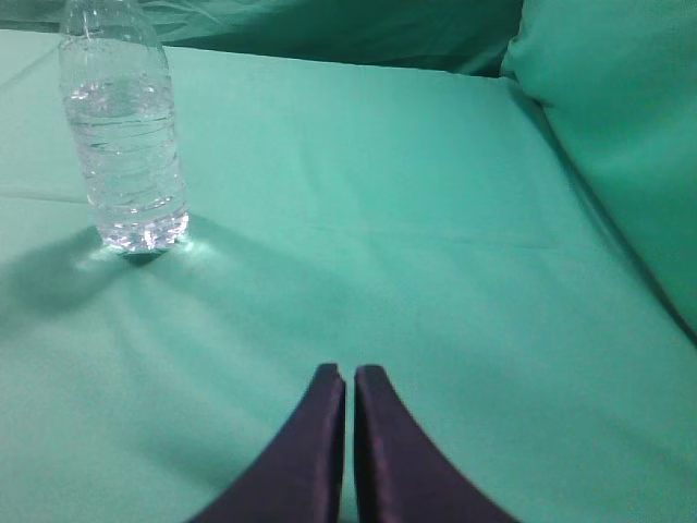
**Question:** depth from camera for the point at x=607, y=391
1. 0.14m
2. 0.29m
3. 0.03m
4. 0.07m
**Answer:** 2.

**Question:** What distance separates the point at x=141, y=256 from the camera?
1. 0.35m
2. 0.74m
3. 1.56m
**Answer:** 1.

**Question:** Which object has the greater depth, the point at x=677, y=161 or the point at x=195, y=422?
1. the point at x=195, y=422
2. the point at x=677, y=161
**Answer:** 2.

**Question:** Say the depth of the point at x=249, y=32.
1. 0.68m
2. 0.45m
**Answer:** 1.

